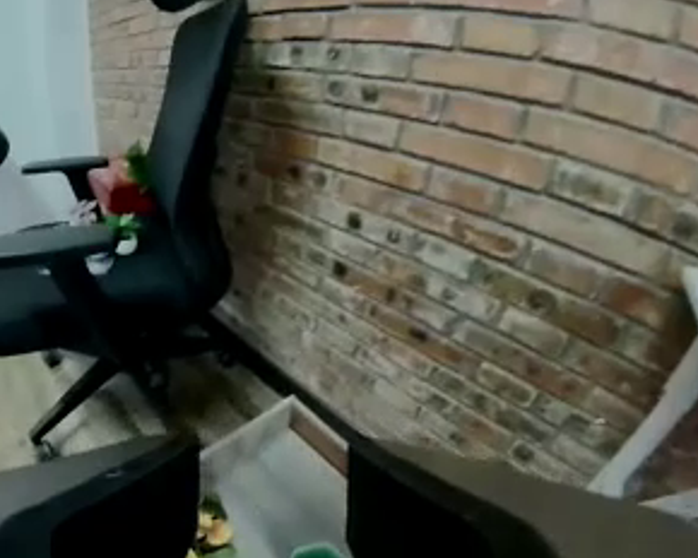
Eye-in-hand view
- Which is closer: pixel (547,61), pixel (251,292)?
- Pixel (547,61)
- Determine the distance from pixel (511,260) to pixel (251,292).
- 69.3 cm
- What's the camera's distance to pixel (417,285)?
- 67.8 cm
